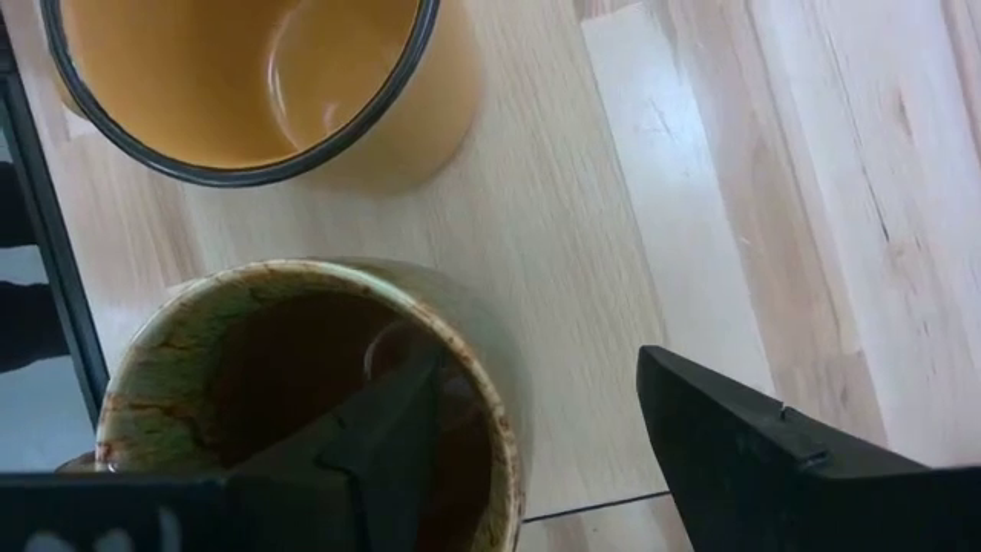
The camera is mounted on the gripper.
how much to move the arm left or right and up or down so it lines up with the brown-inside mug located at (239, 91) -> 11.3 centimeters left, 5.6 centimeters up
How far is it, along the gripper's heading, from the fingertips to the brown-inside mug located at (239, 91)? -> About 11.8 centimeters
